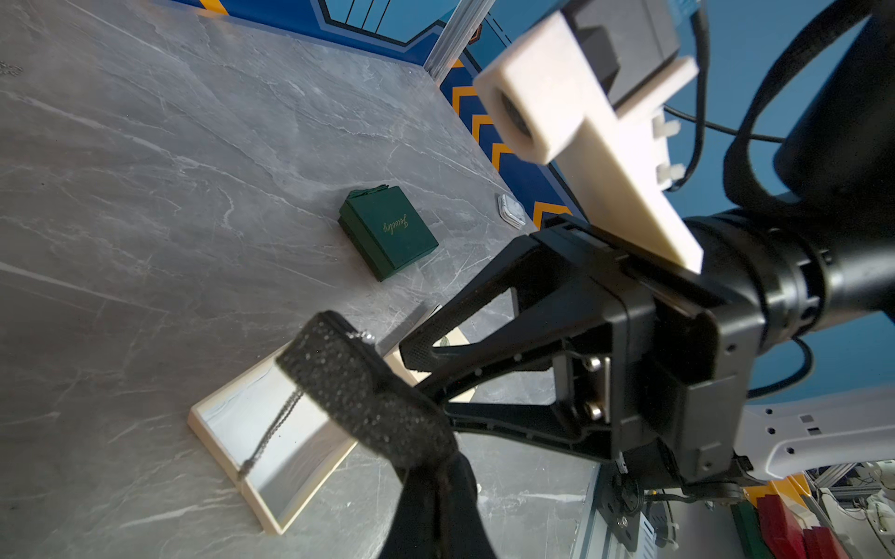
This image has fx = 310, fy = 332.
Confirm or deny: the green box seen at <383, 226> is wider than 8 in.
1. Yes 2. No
2. No

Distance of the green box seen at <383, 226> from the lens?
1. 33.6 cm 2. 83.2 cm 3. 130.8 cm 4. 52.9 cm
1. 33.6 cm

